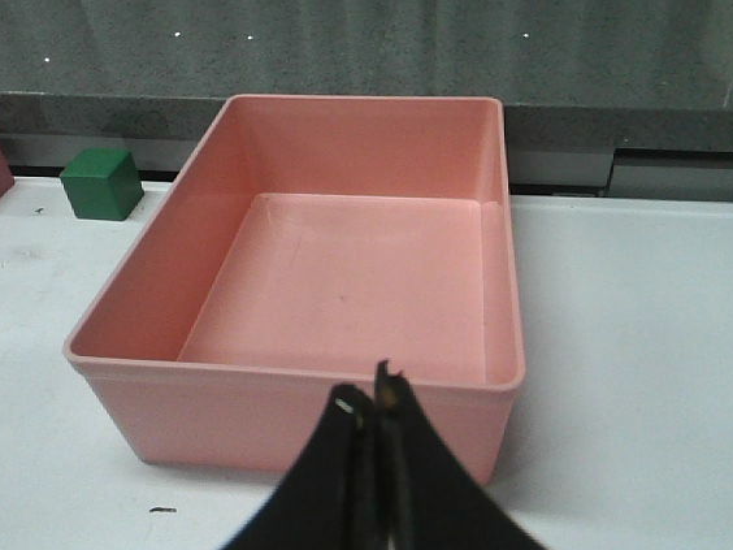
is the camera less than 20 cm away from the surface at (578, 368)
no
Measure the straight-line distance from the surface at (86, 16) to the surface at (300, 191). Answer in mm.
390 mm
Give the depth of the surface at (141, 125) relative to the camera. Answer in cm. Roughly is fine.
61 cm
